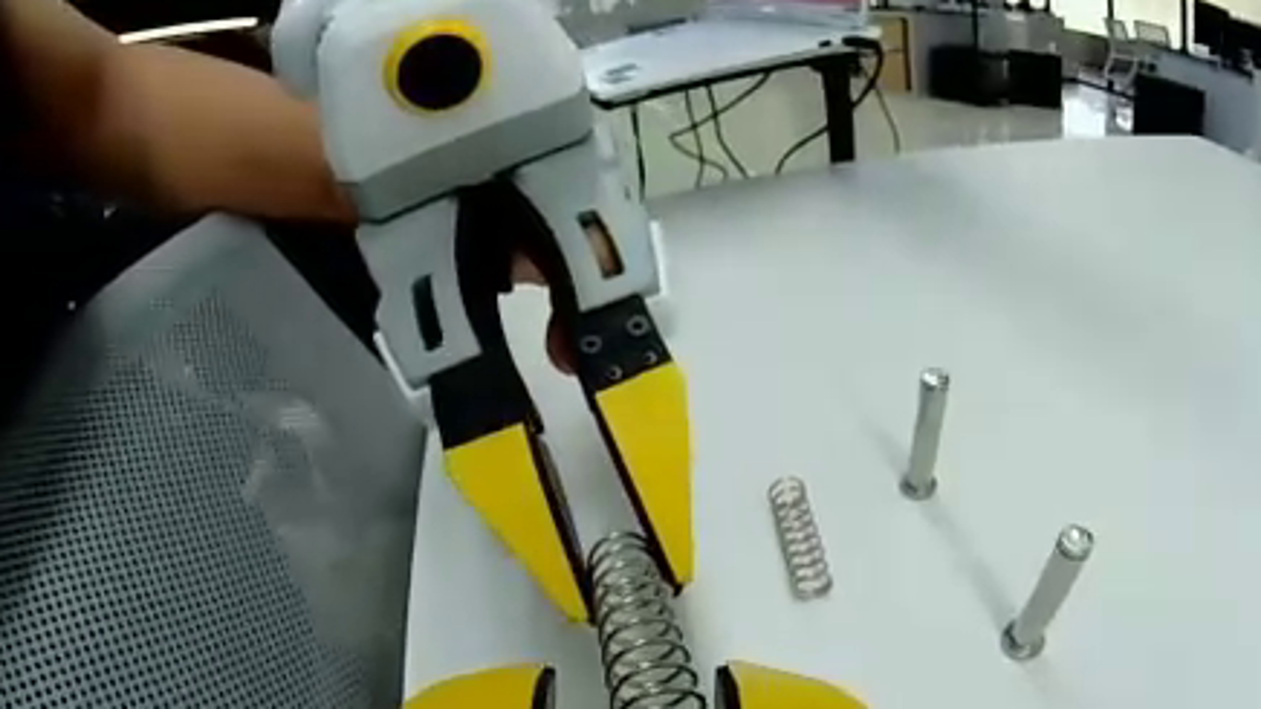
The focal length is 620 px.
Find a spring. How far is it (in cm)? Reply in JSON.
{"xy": [657, 704], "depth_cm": 10.5}
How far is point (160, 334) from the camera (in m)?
0.213
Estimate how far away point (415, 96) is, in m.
0.140
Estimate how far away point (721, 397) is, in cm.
31.6
